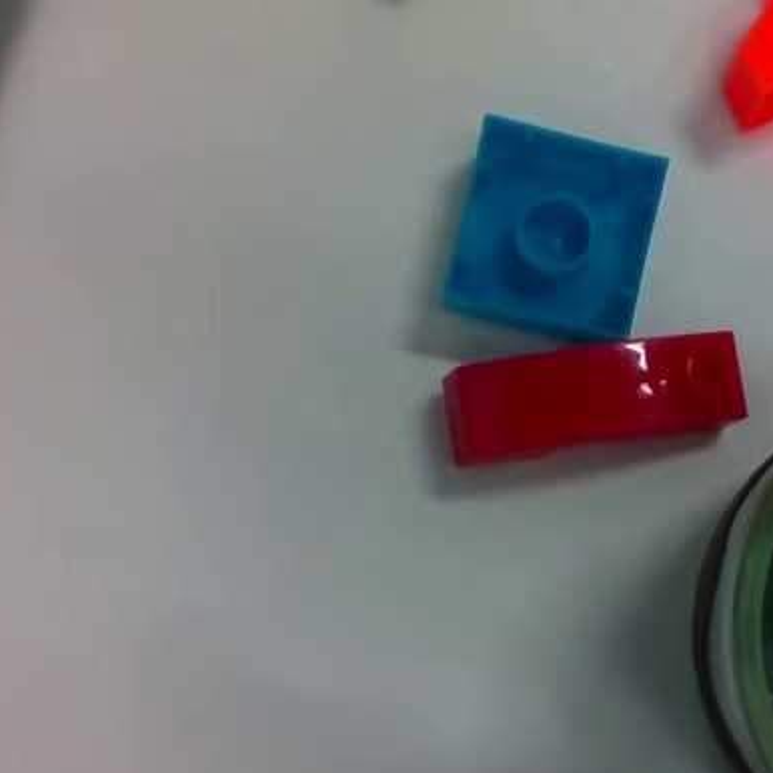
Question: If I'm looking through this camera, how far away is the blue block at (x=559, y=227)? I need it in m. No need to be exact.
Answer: 0.21 m.

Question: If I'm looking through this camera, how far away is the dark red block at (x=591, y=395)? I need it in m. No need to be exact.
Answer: 0.20 m.

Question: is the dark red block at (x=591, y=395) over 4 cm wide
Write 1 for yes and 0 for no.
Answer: 0

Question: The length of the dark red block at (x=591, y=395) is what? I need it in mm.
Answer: 50 mm.

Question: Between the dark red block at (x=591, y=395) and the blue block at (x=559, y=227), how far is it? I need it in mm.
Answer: 30 mm.

